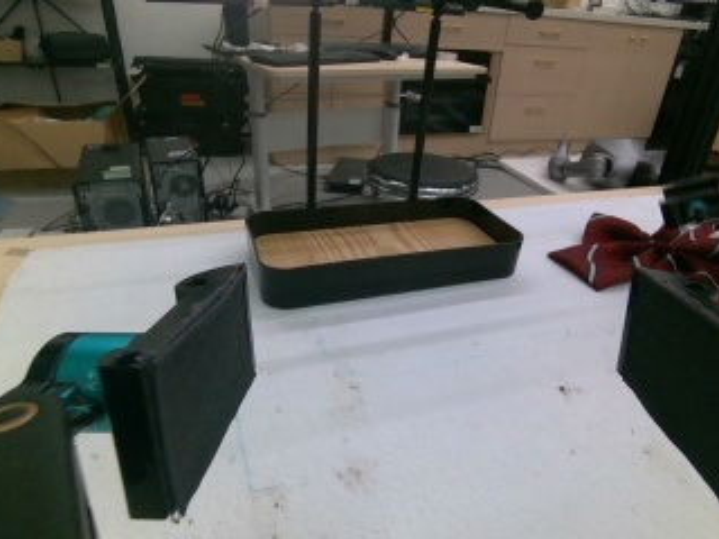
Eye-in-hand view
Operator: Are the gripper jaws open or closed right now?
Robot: The jaws are wide open with nothing between them.
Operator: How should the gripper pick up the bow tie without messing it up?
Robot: Pinch it lightly at the centre knot so the fabric loops don't get crushed.
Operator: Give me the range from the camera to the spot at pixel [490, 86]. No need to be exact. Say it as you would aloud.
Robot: Two hundred eighty-one centimetres
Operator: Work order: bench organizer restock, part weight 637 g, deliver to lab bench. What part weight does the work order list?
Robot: The work order lists a part weight of 637 g.
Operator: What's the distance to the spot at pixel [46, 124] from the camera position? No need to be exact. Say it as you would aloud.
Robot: Two hundred nine centimetres
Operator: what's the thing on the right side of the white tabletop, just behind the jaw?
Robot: a dark red bow tie with pale stripes
